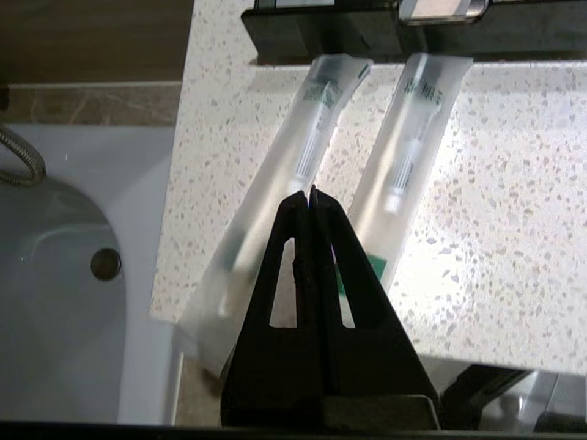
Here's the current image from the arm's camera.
What's the camera depth reading for the point at [241, 155]? Answer: approximately 266 millimeters
How far apart, point to point, are the point at [447, 115] and the point at [279, 148]? Answer: approximately 103 millimeters
What's the depth of the point at [52, 28] in this frame? Answer: approximately 470 millimeters
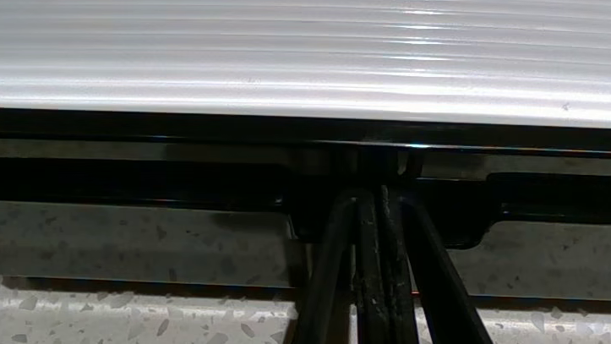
What's the camera depth reading for the point at [268, 280]? Answer: approximately 148 millimeters
How far apart, point to point, are the point at [268, 280] and the point at [43, 279]? Answer: approximately 72 millimeters
What's the depth of the point at [278, 19] in this frame? Answer: approximately 129 millimeters
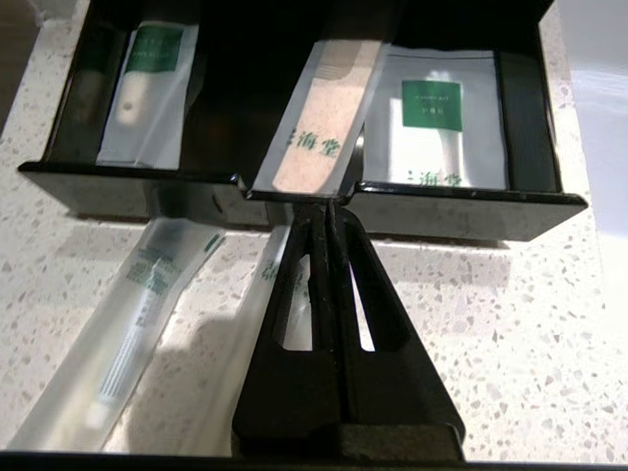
What's the camera depth reading for the point at [127, 216]? Answer: approximately 194 millimeters
How far apart, point to point, are the point at [97, 207] and the point at [558, 57]? Answer: approximately 262 millimeters
What's the depth of the point at [558, 57] in this frame? Answer: approximately 251 millimeters
